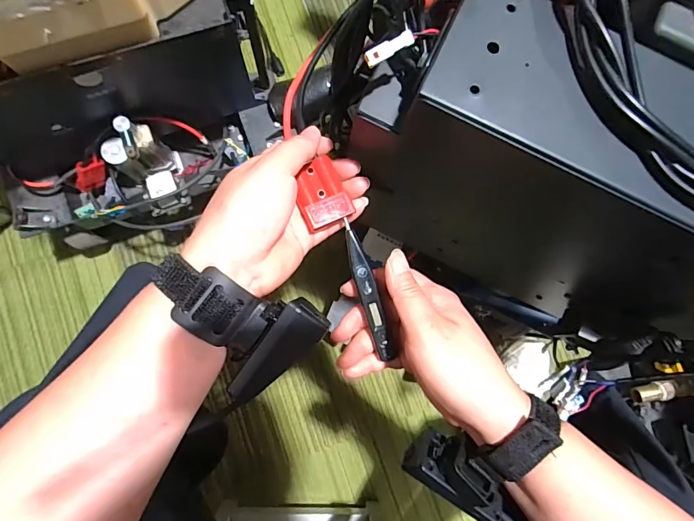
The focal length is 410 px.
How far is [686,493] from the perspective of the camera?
0.32 metres

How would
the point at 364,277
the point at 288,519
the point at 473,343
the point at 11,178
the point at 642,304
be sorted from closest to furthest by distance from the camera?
the point at 473,343 → the point at 364,277 → the point at 642,304 → the point at 11,178 → the point at 288,519

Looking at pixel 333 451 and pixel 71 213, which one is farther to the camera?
pixel 333 451

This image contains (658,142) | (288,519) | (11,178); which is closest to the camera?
(658,142)

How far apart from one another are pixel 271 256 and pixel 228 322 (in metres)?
0.05

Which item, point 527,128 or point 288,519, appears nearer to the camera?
point 527,128

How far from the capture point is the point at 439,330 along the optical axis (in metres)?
0.25

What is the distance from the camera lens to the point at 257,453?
0.75 metres

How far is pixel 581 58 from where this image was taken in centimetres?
21.0

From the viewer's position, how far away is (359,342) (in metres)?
0.30

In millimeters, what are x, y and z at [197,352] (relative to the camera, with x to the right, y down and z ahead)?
(-83, 51, 229)

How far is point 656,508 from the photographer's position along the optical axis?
0.804 feet

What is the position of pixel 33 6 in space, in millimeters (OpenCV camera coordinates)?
(-249, -202, 327)

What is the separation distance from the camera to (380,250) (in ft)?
1.80

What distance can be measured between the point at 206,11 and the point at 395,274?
369mm

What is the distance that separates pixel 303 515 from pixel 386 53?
728mm

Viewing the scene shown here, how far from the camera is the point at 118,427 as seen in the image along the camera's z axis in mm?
206

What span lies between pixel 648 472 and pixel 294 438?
556 millimetres

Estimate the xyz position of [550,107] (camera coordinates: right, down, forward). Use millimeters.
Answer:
(104, -78, 209)

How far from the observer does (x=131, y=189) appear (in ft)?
2.17

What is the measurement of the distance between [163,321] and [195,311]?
0.054ft

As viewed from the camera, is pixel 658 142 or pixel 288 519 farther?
pixel 288 519

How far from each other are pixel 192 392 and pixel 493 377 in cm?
17.7
